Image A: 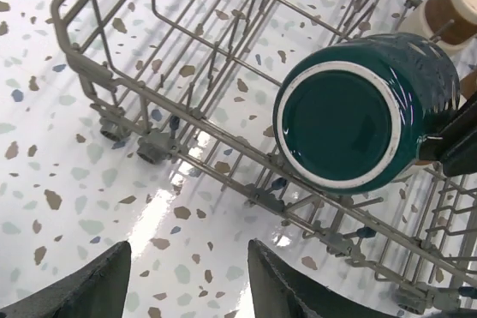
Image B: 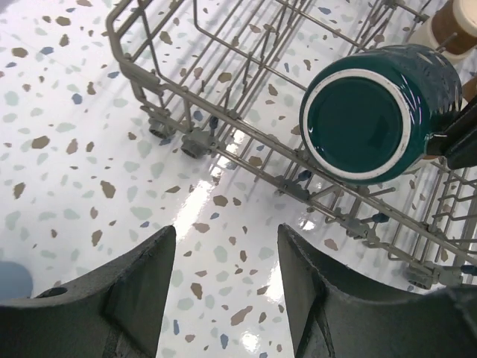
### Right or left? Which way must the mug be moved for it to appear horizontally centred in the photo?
left

